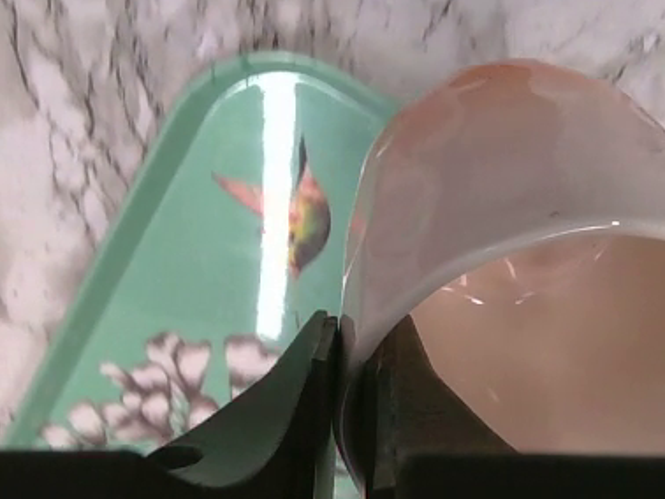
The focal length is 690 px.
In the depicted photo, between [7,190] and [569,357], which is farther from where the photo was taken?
[7,190]

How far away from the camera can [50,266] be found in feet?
0.989

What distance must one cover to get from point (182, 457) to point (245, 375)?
244 mm

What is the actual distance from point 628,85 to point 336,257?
0.442ft

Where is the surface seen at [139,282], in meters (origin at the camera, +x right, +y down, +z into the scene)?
(-0.080, 0.014, 0.298)

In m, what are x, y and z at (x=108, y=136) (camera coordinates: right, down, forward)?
(-0.087, -0.044, 0.275)

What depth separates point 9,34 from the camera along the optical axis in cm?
26.1

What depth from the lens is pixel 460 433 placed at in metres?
0.081

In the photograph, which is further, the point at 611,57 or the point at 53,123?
the point at 53,123

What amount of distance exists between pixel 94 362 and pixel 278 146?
132 mm

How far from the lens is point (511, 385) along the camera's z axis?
7.21 inches

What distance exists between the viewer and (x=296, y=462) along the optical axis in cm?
7.2

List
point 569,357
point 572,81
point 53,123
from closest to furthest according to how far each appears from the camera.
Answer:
point 572,81 → point 569,357 → point 53,123

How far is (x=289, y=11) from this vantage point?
0.252m

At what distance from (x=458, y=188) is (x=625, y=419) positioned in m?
0.082

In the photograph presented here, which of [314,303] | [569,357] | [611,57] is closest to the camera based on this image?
[569,357]

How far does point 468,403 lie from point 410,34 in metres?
0.142

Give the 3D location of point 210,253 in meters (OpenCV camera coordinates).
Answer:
(-0.050, 0.002, 0.291)

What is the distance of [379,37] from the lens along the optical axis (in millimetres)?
254

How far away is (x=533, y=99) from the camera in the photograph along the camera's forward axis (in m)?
0.140

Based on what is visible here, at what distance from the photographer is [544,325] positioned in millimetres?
194

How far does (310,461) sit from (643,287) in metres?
0.131

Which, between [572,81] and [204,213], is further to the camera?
[204,213]
